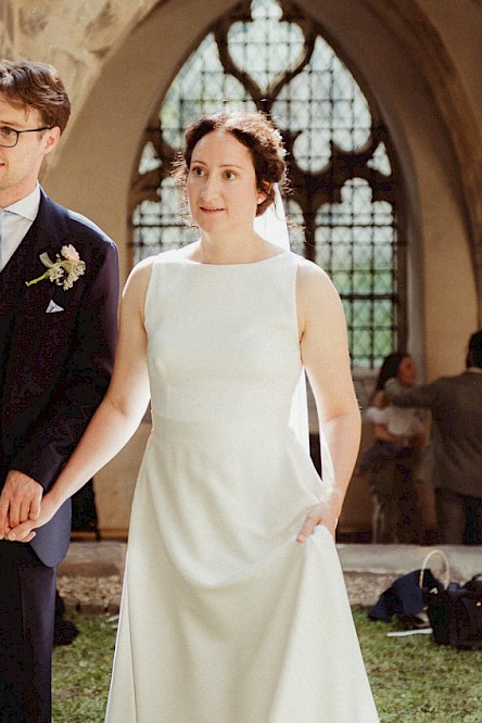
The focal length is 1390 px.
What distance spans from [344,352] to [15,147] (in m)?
0.79

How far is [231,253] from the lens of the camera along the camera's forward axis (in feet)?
9.29

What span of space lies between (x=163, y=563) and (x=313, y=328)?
1.82ft

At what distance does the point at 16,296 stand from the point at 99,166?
7276 millimetres

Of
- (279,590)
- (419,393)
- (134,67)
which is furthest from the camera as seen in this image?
(134,67)

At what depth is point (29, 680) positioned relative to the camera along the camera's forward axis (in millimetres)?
2842

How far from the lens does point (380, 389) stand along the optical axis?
951 centimetres

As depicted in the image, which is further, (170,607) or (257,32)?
(257,32)

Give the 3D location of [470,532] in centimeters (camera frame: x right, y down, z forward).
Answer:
(130, 98, 812)

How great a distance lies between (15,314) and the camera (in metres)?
2.84

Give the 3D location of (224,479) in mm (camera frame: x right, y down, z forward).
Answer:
(-34, 229, 2721)

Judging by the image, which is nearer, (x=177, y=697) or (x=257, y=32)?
(x=177, y=697)

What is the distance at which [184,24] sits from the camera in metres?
9.97

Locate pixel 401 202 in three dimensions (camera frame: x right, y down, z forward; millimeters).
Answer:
(1182, -1182, 10465)

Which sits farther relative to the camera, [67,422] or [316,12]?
[316,12]

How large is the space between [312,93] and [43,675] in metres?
7.96

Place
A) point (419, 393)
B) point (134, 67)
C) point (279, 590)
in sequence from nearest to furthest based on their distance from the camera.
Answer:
point (279, 590)
point (419, 393)
point (134, 67)

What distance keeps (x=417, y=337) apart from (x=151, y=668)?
7697mm

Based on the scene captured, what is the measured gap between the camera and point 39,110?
2821mm

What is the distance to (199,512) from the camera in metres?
2.74

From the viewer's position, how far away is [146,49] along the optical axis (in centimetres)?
994

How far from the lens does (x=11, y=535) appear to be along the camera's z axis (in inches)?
107

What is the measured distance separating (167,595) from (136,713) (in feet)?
0.83
